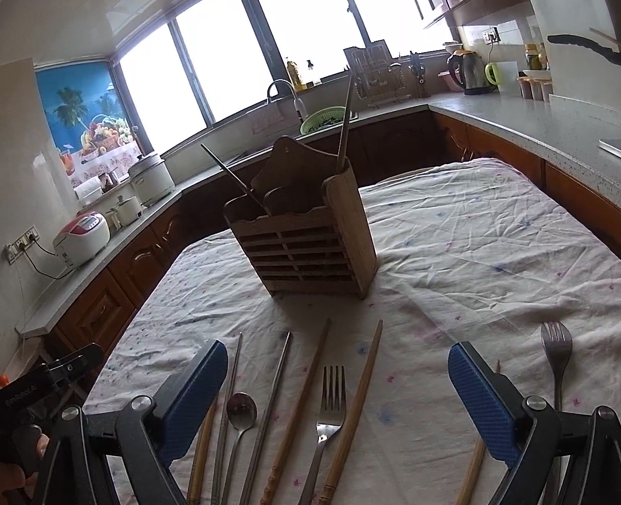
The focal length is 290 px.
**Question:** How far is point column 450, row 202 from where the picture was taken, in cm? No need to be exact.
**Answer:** 42 cm

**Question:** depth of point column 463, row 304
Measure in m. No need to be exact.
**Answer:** 0.25 m

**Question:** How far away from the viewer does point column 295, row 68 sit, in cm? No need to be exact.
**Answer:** 165 cm

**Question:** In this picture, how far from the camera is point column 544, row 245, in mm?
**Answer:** 256 mm

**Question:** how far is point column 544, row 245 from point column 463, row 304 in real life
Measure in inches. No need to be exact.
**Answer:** 5 in

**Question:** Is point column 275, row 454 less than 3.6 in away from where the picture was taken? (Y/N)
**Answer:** N

